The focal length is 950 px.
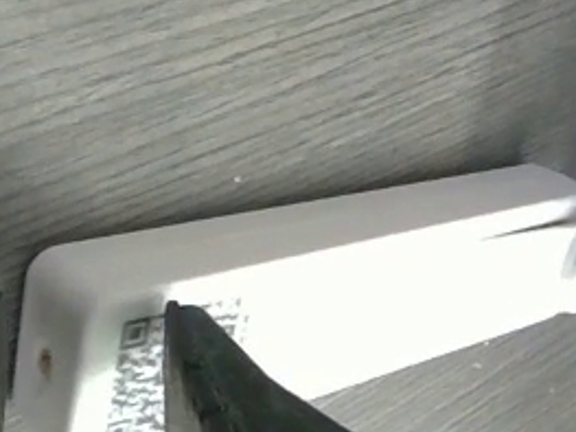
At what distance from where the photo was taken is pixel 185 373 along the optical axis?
0.363 feet

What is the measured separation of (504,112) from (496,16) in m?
0.029

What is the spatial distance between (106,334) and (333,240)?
52mm

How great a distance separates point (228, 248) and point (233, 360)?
0.057 metres

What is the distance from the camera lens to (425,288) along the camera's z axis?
0.663 ft

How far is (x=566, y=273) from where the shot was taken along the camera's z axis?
0.237 metres

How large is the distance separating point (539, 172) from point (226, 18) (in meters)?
0.105

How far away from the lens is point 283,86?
181 millimetres

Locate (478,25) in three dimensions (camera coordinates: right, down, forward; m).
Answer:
(0.040, -0.042, 0.217)

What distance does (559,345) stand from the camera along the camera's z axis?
0.324 metres

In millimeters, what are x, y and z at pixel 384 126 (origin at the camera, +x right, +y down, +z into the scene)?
(19, -19, 208)

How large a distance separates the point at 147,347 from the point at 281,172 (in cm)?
5.3

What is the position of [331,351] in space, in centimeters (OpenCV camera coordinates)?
(0.7, 2.6, 18.9)

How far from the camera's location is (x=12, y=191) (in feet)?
0.482

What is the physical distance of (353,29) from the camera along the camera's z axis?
188 millimetres

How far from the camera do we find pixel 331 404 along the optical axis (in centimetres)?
24.4

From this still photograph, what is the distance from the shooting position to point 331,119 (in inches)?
7.70
